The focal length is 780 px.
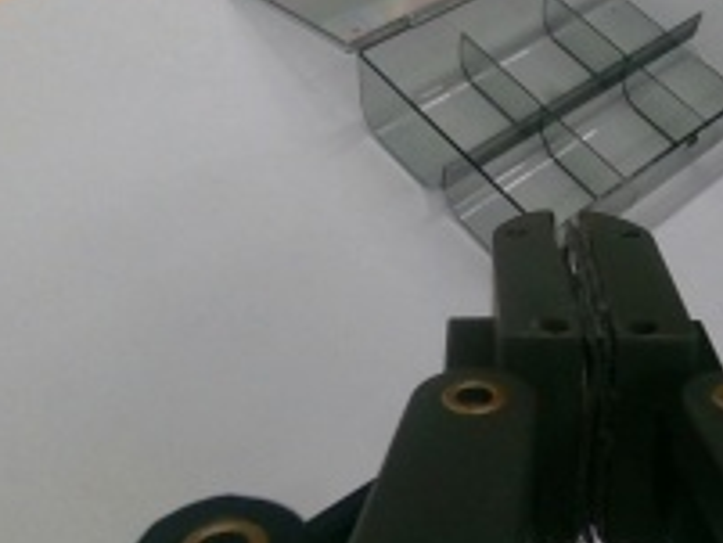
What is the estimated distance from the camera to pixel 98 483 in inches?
11.70

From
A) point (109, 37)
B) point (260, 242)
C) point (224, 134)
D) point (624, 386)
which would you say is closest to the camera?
point (624, 386)

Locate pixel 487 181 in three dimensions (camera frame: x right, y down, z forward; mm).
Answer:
(56, -39, 339)

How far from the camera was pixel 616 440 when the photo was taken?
0.272 ft

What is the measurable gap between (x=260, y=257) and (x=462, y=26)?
149 millimetres

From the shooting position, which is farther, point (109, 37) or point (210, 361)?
point (109, 37)

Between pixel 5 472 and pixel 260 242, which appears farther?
pixel 260 242

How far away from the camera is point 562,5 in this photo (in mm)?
399

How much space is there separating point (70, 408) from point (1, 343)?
0.132 ft

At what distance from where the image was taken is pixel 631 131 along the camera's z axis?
1.252 feet

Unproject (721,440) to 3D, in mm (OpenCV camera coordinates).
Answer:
(33, 15, 66)

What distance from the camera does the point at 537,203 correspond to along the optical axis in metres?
0.356

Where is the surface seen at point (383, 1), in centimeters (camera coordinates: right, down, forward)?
(1.3, -14.0, 41.6)

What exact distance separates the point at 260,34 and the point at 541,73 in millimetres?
146

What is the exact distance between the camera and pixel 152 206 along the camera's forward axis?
0.363 meters

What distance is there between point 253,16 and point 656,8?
0.217 metres

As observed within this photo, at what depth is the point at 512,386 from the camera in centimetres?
7.9

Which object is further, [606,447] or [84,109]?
[84,109]

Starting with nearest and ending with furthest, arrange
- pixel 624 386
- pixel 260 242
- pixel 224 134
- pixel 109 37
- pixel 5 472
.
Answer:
pixel 624 386 → pixel 5 472 → pixel 260 242 → pixel 224 134 → pixel 109 37

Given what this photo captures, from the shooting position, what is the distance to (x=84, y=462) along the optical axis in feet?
0.990

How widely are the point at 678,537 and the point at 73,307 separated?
29.7cm

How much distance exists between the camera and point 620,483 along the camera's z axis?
0.276 ft

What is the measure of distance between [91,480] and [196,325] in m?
0.069
